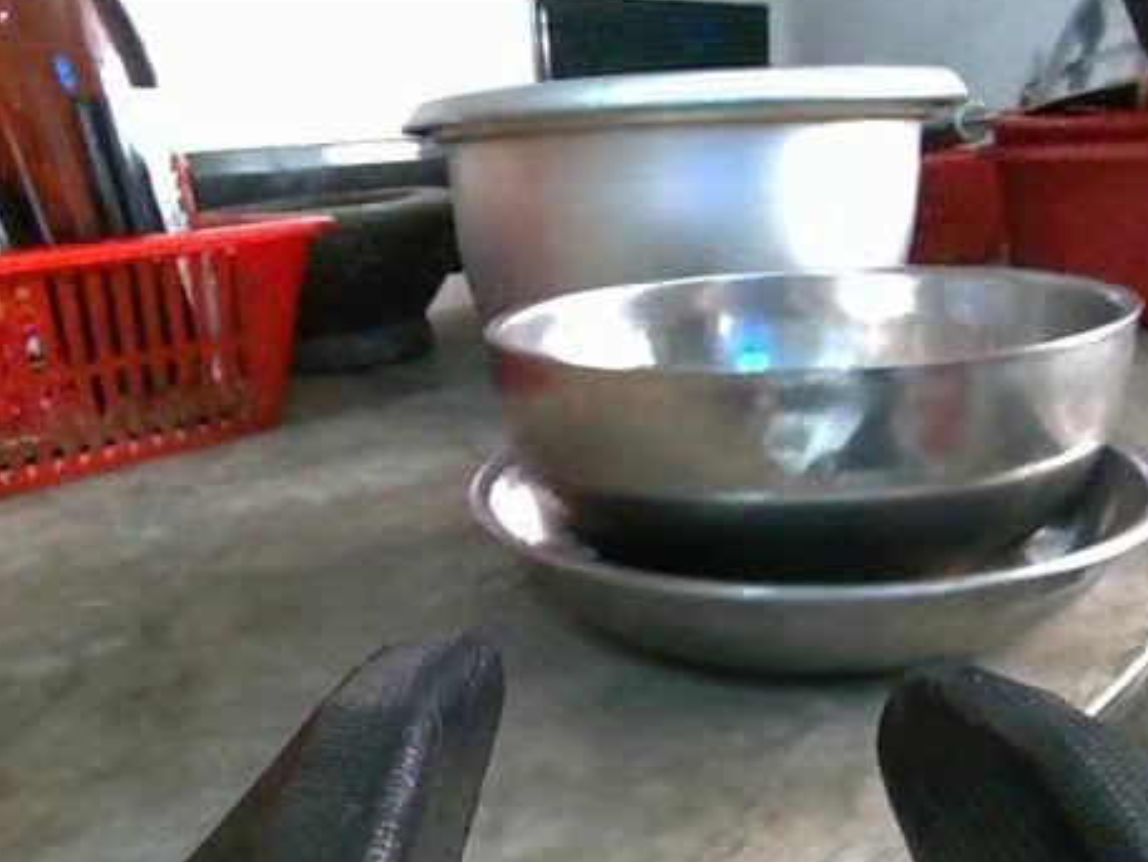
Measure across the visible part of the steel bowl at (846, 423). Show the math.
True size ≈ 12.4 cm
Endpoints: (513, 423), (1111, 423)
Size in pixels = 1111 − 513 = 598 px
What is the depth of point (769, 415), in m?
0.178
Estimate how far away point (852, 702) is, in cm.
20.6
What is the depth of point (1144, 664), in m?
0.219
